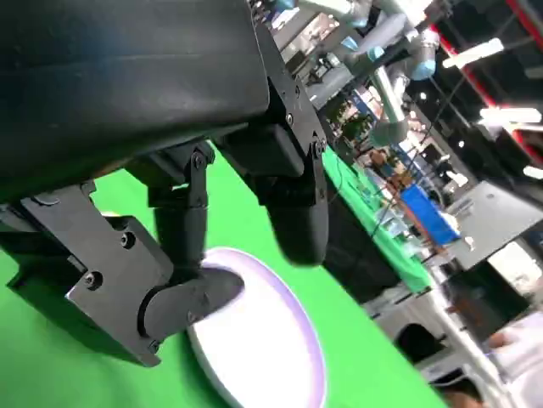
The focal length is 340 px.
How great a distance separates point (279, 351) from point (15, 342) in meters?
0.251

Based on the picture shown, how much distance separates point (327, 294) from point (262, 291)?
0.221 metres

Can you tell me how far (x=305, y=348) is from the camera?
401 millimetres

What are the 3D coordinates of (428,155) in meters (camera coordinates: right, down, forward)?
(2.277, -0.741, 4.990)

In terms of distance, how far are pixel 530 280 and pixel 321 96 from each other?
3880 millimetres

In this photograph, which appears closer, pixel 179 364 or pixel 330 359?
pixel 179 364

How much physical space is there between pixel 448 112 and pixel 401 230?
14.971 ft

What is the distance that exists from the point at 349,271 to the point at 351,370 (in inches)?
23.84

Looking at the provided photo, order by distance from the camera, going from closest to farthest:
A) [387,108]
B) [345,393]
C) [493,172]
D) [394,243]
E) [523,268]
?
[345,393]
[394,243]
[387,108]
[523,268]
[493,172]

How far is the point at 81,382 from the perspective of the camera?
20.3 centimetres

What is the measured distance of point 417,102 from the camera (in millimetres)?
4838

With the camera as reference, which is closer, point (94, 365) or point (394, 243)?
point (94, 365)

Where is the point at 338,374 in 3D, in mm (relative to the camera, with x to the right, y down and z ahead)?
(84, 227, 445)

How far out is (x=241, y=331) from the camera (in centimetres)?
34.6

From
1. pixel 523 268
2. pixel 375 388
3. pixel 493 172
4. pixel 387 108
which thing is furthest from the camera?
pixel 493 172

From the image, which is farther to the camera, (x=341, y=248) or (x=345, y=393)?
(x=341, y=248)

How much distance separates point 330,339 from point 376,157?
470.1 cm

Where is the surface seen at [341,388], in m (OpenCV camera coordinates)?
(0.084, 0.236, 0.426)

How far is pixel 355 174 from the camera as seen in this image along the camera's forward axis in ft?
4.341

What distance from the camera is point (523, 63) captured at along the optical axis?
3762mm

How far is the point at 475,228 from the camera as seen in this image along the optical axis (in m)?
1.447

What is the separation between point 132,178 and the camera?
1.276ft

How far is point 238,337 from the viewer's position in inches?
13.28
